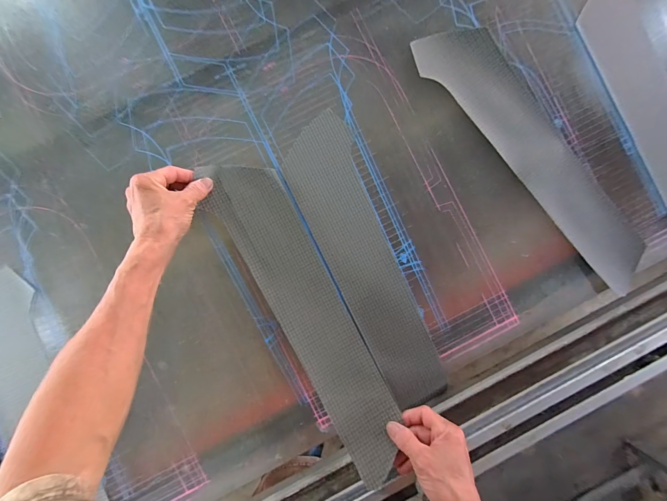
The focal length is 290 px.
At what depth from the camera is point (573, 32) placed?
440 millimetres

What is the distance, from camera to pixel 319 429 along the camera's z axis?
0.414m

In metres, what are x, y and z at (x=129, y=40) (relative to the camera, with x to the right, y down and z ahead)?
(-0.293, -0.301, 0.414)

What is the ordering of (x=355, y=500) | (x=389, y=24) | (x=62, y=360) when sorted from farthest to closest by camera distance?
(x=389, y=24) → (x=355, y=500) → (x=62, y=360)

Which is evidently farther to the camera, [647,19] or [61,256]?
[647,19]

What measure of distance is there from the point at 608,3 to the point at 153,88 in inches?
27.93

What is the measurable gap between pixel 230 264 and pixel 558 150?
0.519 m

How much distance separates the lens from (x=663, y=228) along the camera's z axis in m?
0.437

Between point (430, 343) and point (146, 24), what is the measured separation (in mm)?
619

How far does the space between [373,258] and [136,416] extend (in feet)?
1.328

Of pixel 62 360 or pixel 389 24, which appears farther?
pixel 389 24

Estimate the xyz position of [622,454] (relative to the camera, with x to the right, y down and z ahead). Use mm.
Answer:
(1092, 770, 1090)

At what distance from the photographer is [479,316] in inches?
16.79

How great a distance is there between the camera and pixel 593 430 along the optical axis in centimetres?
115.5

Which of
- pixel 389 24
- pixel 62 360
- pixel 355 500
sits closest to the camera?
pixel 62 360

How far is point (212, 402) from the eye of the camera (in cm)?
41.2

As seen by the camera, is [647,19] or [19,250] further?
[647,19]

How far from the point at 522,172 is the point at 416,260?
207mm

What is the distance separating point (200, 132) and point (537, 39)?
528mm

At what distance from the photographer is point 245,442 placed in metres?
0.414

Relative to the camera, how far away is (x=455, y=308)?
0.426 m

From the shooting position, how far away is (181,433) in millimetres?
408

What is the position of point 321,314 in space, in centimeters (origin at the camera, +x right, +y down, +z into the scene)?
(-1.8, 9.2, 41.9)
